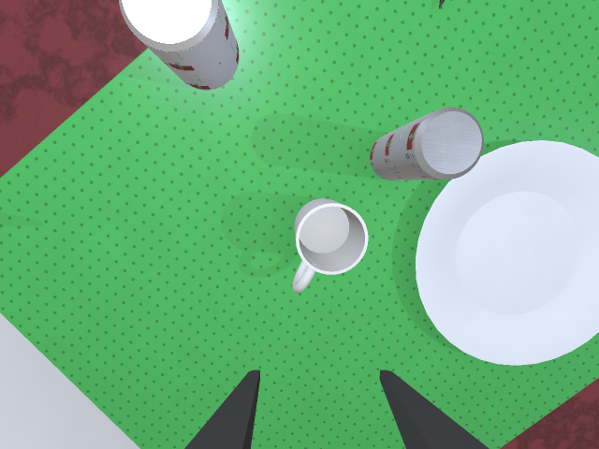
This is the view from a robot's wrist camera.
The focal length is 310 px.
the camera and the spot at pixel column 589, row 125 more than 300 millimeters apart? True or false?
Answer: true
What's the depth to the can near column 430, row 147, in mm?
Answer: 227 millimeters
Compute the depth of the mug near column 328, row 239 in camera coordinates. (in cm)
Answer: 36.7 centimeters
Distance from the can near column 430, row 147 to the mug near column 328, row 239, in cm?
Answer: 17.0 centimeters
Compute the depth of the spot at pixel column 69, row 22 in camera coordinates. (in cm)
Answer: 102.2 centimeters
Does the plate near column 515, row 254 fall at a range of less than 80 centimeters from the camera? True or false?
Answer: true
